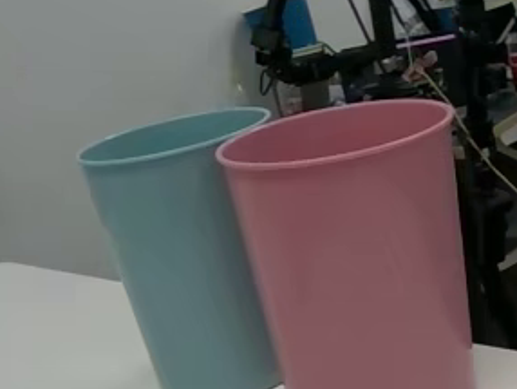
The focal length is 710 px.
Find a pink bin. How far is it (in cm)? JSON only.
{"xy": [355, 250], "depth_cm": 44.1}
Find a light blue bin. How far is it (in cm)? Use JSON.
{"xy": [169, 214], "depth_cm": 53.8}
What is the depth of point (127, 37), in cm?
186.7
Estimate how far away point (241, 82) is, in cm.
219.2
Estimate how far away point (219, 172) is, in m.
0.536
